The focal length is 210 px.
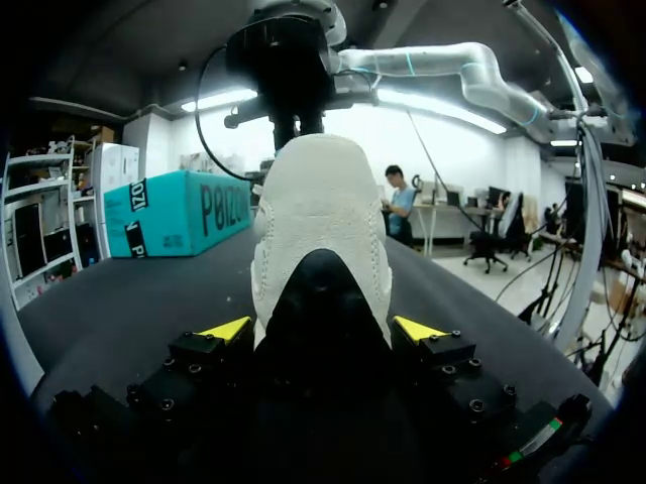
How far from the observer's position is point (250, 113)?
160 mm

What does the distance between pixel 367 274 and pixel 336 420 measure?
6.6 centimetres

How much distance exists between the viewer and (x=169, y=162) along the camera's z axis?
2.913 metres

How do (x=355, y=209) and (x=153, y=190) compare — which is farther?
(x=153, y=190)

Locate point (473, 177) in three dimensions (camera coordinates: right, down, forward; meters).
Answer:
(2.941, -1.362, 3.253)

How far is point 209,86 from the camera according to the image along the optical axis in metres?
2.193

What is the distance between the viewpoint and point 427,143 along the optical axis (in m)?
3.095

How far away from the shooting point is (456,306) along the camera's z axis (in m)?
0.169

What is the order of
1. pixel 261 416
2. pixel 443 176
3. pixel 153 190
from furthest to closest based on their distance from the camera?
pixel 443 176
pixel 153 190
pixel 261 416

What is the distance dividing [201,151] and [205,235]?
11.632 feet

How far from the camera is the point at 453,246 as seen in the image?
342.0 centimetres

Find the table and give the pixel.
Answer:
(122,314)

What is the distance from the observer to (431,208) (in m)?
2.770

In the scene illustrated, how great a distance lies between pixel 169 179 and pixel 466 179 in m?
4.385

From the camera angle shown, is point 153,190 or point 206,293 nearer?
point 206,293

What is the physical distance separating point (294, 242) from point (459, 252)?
372.4 cm

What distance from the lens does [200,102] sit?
2260 mm

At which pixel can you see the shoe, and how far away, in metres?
(321, 223), 0.075 metres

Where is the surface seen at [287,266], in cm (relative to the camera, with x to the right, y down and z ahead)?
(-1.3, 0.7, 7.5)
